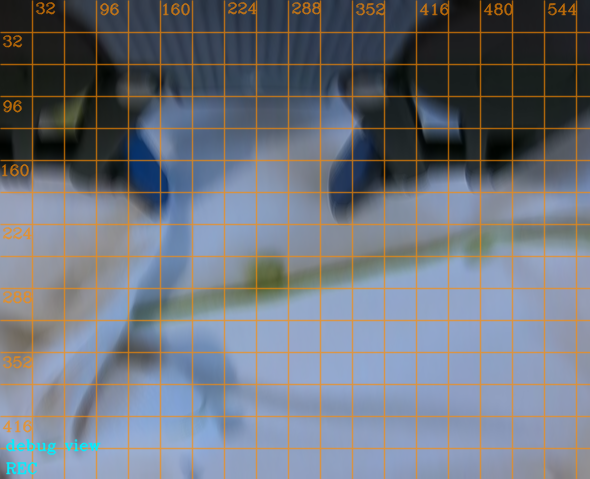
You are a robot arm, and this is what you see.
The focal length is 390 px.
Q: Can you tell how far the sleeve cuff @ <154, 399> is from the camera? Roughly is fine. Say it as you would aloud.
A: sixteen centimetres
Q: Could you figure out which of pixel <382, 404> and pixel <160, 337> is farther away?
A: pixel <382, 404>
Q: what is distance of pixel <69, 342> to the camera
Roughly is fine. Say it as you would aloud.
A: fourteen centimetres
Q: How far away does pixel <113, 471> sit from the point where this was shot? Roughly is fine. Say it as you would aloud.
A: twenty-four centimetres
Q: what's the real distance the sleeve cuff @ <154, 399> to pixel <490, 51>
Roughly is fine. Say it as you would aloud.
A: eighteen centimetres
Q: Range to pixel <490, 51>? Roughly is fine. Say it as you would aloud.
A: five centimetres
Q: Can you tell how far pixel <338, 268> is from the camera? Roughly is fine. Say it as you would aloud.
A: seventeen centimetres
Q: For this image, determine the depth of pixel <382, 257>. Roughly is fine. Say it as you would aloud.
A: seventeen centimetres
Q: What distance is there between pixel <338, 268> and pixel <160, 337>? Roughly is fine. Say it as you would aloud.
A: nine centimetres
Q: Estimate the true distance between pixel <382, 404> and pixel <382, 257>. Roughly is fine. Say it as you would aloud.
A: ten centimetres
